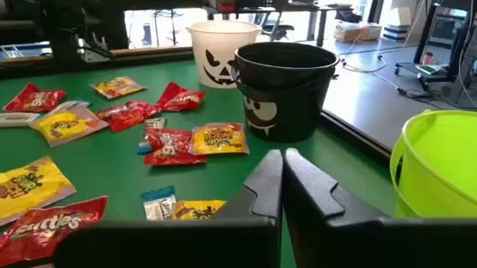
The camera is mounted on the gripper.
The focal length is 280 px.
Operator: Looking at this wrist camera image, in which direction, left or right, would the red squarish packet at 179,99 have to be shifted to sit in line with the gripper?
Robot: right
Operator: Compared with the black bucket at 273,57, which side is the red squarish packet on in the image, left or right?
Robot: left
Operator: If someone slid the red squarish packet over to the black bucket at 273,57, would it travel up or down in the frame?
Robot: up
